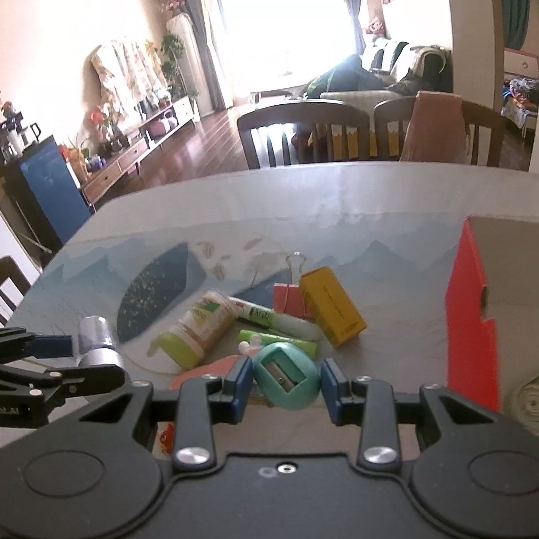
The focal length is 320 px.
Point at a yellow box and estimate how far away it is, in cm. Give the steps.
Pixel: (333, 311)
Opposite edges: (307, 272), (350, 339)
Apparent size = √((350 − 307)² + (339 − 272)²) = 80 px
Real size ≈ 7.3 cm
Depth = focal length × real size / apparent size = 320 × 7.3 / 80 = 29.2 cm
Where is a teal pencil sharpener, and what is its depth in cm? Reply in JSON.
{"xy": [286, 377], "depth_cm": 13.4}
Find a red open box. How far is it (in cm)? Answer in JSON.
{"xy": [471, 324], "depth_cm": 20.6}
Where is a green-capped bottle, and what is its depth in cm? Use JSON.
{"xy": [195, 334], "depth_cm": 29.5}
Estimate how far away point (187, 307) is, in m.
0.378
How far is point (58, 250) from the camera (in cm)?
193.3
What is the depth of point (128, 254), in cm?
49.1
